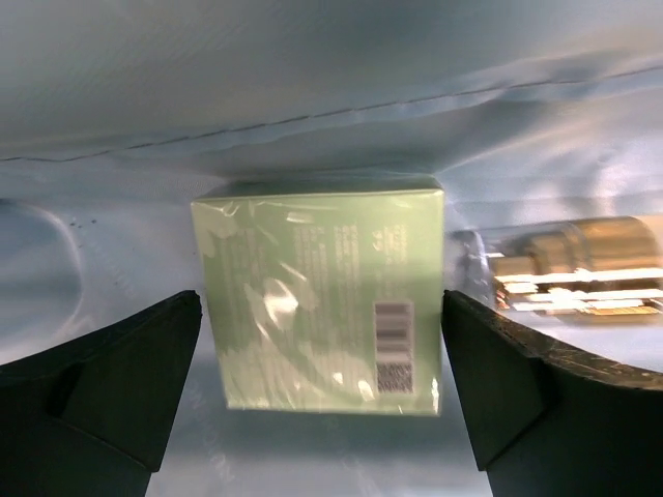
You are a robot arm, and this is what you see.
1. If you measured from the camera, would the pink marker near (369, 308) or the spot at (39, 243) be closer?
I'd need a view that shows the pink marker, and this one doesn't.
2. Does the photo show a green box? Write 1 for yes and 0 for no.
1
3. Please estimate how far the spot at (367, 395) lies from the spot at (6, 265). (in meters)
distance from the spot at (367, 395) to the spot at (6, 265) is roughly 0.155 m
